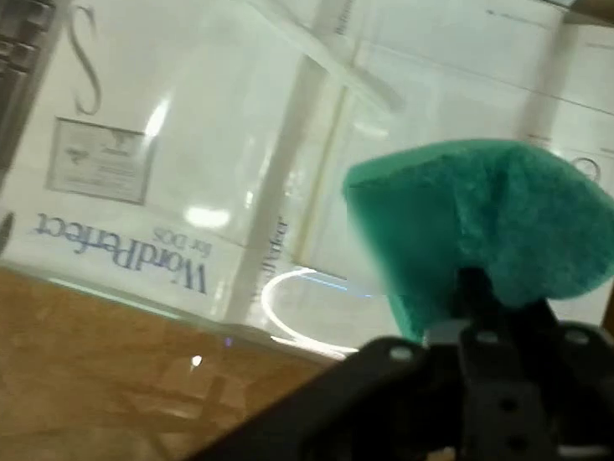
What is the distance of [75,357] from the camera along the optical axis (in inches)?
15.03

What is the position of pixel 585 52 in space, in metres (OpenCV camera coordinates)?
(0.166, -0.107, 0.354)

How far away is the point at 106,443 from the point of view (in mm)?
379

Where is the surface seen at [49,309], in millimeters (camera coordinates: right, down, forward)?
(-150, 47, 384)

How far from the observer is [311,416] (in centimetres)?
10.1

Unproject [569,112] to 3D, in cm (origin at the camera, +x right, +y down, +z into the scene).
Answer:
(15.6, -7.1, 35.3)

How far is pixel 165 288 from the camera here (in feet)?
1.214

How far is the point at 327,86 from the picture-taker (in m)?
0.360

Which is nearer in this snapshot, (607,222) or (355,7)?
(607,222)

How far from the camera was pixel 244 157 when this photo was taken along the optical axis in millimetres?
366

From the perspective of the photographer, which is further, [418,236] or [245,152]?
[245,152]

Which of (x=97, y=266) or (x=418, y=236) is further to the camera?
(x=97, y=266)

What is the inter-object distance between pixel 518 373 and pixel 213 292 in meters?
0.276

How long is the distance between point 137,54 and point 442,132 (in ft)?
0.593

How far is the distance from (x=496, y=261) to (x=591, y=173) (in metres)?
0.239

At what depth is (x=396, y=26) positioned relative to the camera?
0.358 m

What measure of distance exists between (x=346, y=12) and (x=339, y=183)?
0.325 ft

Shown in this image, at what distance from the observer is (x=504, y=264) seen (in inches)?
5.88

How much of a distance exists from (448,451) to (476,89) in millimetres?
268

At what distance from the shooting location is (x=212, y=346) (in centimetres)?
37.7

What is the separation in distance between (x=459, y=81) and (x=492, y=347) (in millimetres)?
266
